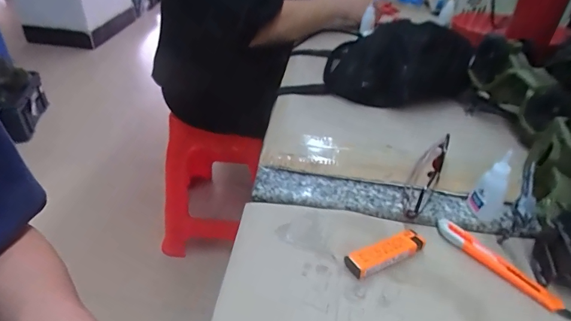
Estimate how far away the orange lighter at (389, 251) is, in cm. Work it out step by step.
Edges: (348, 268), (420, 236)
Real size ≈ 7.4 cm
Size in the image = √((420 − 348)² + (268 − 236)²) = 79 px
Focal length ≈ 390 px
Depth = focal length × real size / size in the image = 390 × 7.4 / 79 = 36.5 cm
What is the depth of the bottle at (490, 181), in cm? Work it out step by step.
Edges: (512, 151), (472, 212)
Real size ≈ 7.5 cm
Size in the image = √((512 − 472)² + (212 − 151)²) = 73 px
Depth = focal length × real size / size in the image = 390 × 7.5 / 73 = 40.1 cm
